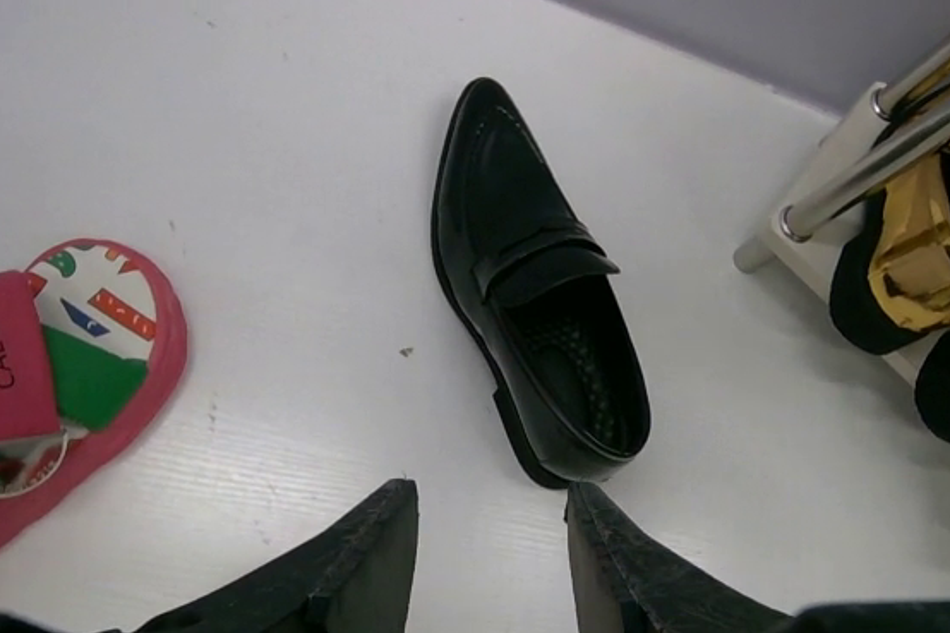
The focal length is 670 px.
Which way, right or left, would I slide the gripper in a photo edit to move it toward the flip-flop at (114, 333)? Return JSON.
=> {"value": "left"}
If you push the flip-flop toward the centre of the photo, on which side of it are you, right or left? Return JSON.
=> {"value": "left"}
